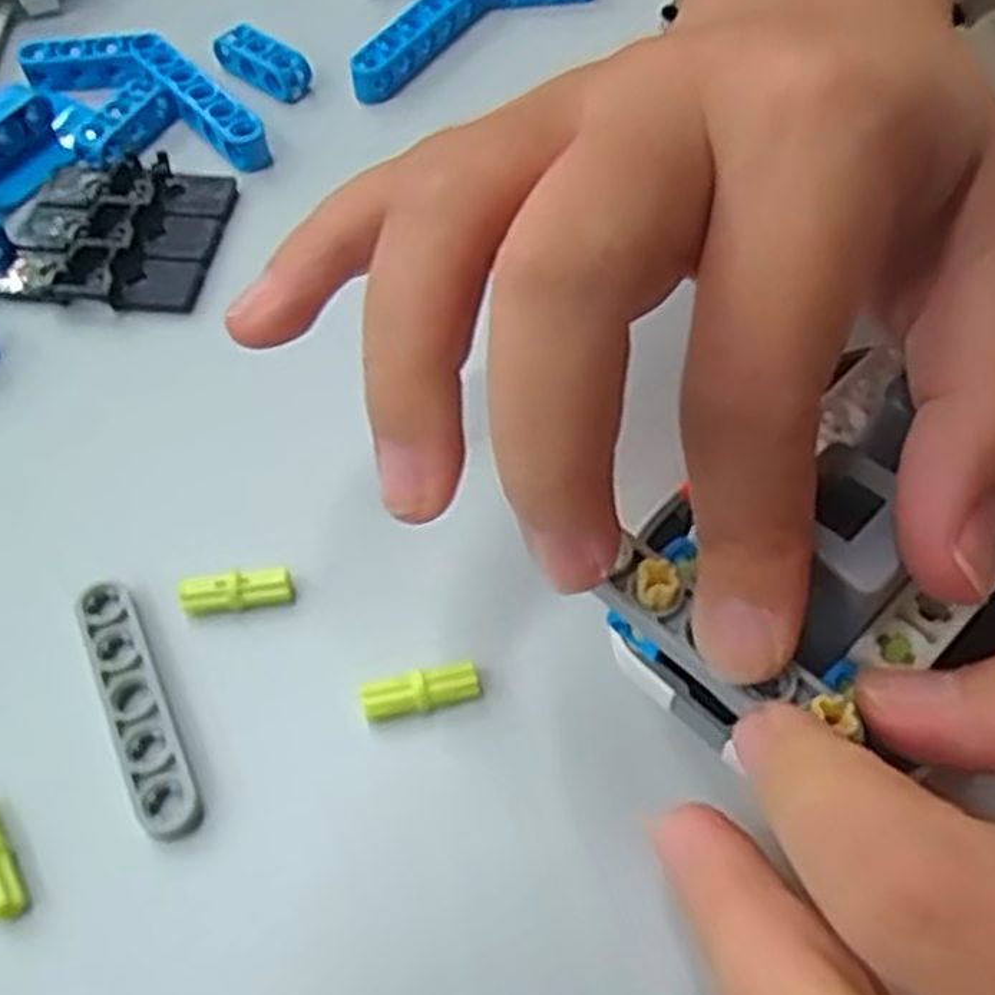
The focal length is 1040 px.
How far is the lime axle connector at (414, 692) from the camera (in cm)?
17.8
